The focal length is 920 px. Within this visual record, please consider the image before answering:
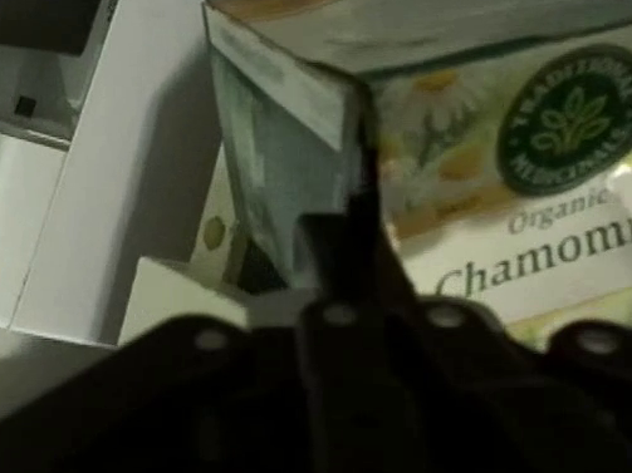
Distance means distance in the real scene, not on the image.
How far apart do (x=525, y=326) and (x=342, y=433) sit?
0.318ft

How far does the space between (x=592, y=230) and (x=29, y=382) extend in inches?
22.16

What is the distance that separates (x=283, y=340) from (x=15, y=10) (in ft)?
1.50

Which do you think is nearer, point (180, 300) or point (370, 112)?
point (370, 112)

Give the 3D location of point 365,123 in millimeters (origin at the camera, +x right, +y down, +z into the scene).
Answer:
(8, -20, 161)

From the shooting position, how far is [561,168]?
0.595 ft

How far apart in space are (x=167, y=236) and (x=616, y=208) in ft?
0.82

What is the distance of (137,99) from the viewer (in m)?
0.39

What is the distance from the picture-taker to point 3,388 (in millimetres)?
659

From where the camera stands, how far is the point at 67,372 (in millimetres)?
690

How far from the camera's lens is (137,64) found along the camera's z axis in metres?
0.38

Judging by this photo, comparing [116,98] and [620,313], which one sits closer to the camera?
[620,313]

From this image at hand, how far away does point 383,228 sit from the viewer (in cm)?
16.5

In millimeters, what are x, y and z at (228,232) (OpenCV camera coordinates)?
(-30, -1, 312)

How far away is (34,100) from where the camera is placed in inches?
16.70

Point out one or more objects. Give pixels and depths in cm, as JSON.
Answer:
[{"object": "green box", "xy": [501, 151], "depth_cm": 17.5}]

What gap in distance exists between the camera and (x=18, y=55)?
45.5 centimetres
